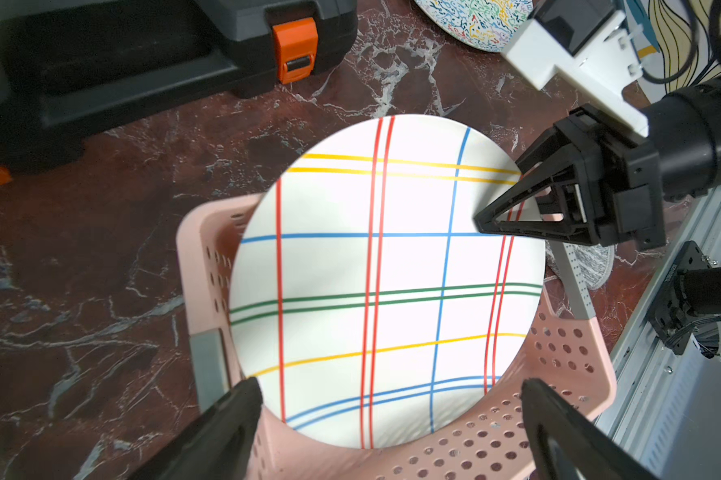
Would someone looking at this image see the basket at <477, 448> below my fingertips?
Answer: Yes.
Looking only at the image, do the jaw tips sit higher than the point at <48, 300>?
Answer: No.
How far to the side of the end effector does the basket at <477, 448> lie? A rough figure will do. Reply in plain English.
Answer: That's 7 centimeters right.
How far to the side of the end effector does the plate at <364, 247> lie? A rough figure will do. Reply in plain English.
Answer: That's 2 centimeters left.
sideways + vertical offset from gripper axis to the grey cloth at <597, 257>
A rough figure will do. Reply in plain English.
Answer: You'd move 26 centimeters right and 9 centimeters down.
